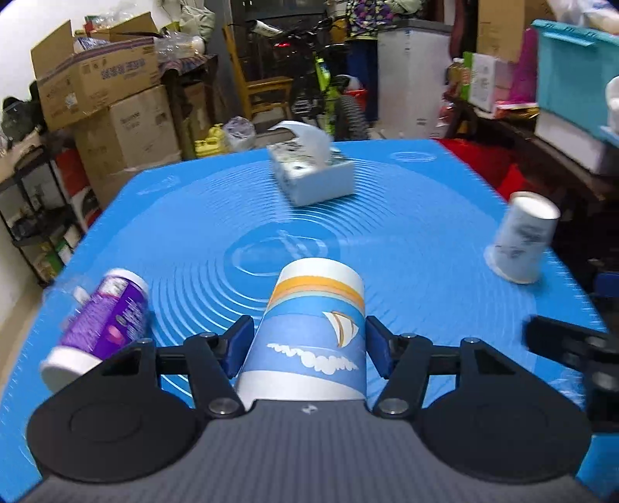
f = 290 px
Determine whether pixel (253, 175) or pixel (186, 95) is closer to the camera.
pixel (253, 175)

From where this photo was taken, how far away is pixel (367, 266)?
0.287 meters

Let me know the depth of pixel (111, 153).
0.807 meters

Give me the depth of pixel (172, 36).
0.953 meters

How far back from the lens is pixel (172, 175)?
0.520 meters

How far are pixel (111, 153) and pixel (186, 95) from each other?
0.657 meters

